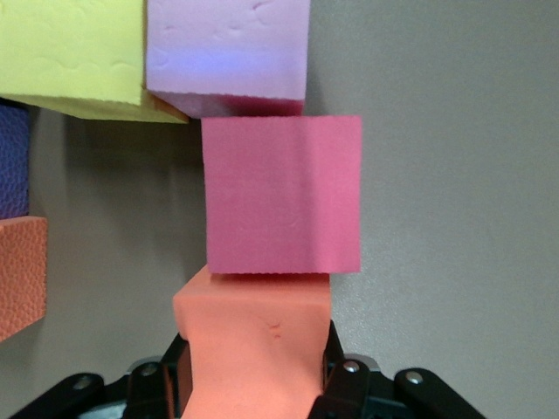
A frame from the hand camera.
**Tell me the distance from the viewpoint to the red cube at pixel [281, 195]. (Unit: centimetres) A rough figure will do. Write numbers in words.**
thirteen centimetres

**How far should the jaws open to grab the red cube at pixel [281, 195] (centimetres)? A rough figure will do. Write numbers in words.**
six centimetres

**How far is the orange cube at pixel [254, 350] from me, looking through this camera (centimetres)? A rough figure will do. Write numbers in words.**
thirteen centimetres

